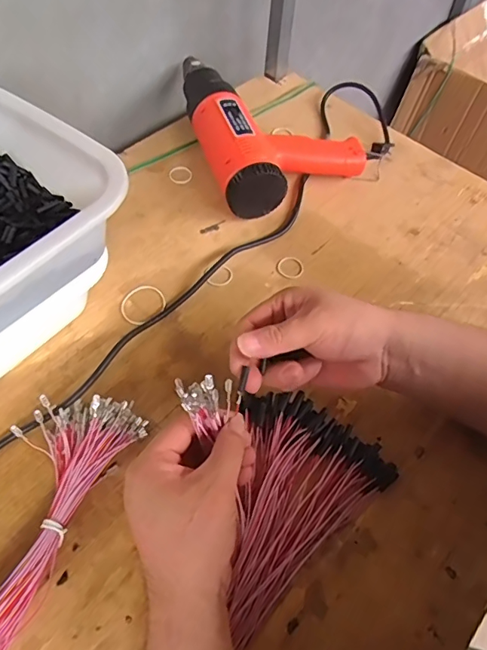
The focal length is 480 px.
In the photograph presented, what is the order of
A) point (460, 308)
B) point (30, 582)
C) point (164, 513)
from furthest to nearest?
1. point (460, 308)
2. point (30, 582)
3. point (164, 513)

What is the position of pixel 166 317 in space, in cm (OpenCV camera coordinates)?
(-7.8, -0.8, 48.8)

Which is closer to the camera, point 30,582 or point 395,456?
point 30,582

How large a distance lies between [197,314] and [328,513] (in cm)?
22.6

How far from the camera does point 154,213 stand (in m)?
0.569

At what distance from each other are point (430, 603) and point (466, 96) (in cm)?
123.7

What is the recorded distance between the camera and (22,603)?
334mm

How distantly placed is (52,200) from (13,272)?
0.144 metres

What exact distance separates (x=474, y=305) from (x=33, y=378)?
45.4 cm

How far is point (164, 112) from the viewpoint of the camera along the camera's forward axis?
73.1 cm

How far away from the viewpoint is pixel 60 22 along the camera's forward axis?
53.5 centimetres

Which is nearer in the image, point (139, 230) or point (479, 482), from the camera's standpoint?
point (479, 482)

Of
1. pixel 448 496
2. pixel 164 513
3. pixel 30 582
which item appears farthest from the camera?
pixel 448 496

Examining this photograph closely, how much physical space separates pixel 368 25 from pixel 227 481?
116.0cm

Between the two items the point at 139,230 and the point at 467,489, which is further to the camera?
the point at 139,230

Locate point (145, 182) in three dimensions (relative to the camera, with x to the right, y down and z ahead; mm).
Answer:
(-121, -178, 594)

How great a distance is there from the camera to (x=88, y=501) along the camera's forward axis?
0.390 meters

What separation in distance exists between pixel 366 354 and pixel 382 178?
33.7 cm

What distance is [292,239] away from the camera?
553 mm

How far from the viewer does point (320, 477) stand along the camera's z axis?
41.0cm

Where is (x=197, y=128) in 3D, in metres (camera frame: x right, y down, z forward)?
(-0.057, -0.240, 0.584)

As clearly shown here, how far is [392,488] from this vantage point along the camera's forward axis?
0.407 m

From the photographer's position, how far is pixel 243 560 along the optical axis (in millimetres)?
360
